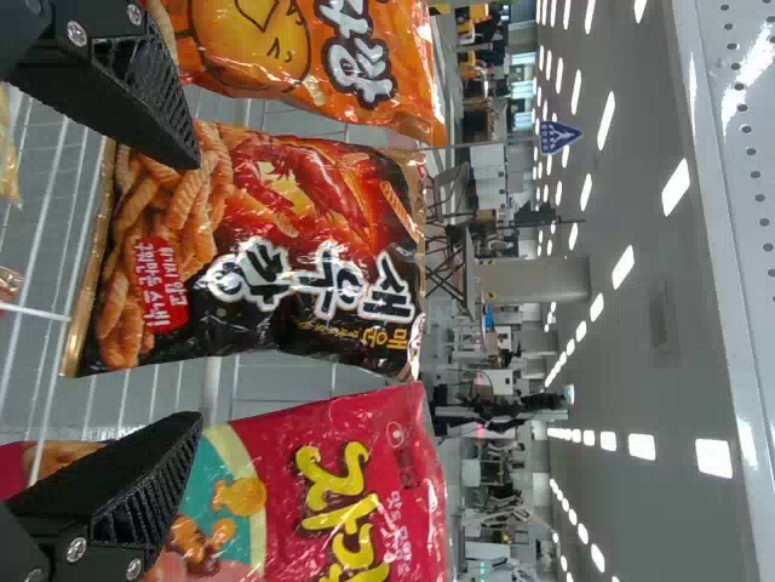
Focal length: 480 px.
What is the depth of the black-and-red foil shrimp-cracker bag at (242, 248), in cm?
28.6
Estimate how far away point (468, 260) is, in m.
4.066
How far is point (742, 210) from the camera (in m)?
0.295
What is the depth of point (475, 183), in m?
6.453
